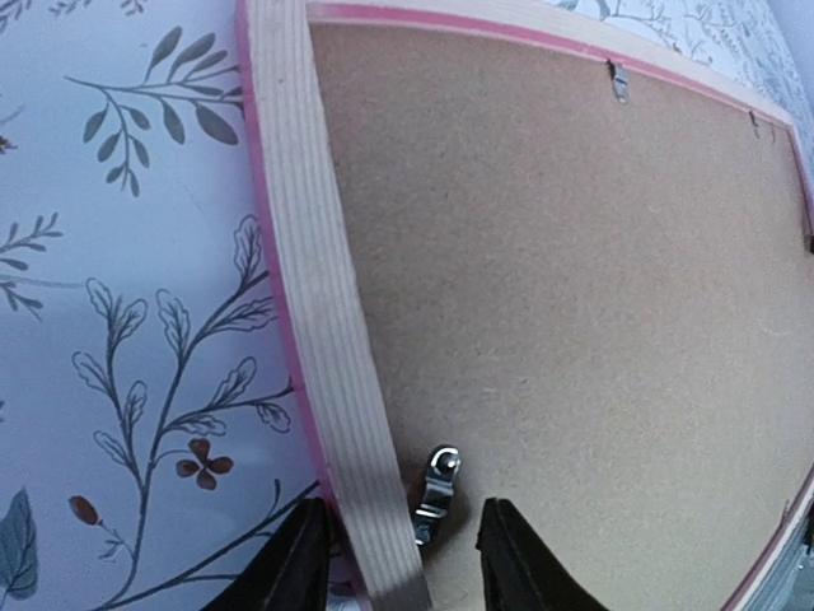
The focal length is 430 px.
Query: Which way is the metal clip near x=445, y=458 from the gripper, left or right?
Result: right
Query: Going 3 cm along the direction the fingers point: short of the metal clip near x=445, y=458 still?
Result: nope
